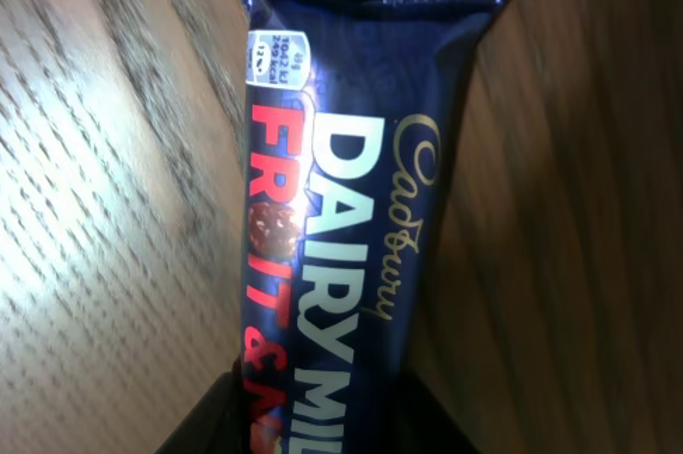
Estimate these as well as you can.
Lining the jaws up with the long blue packet requires a translation of 1 cm to the right and 7 cm up.
Seen from the camera, the long blue packet lies at a depth of 6 cm.
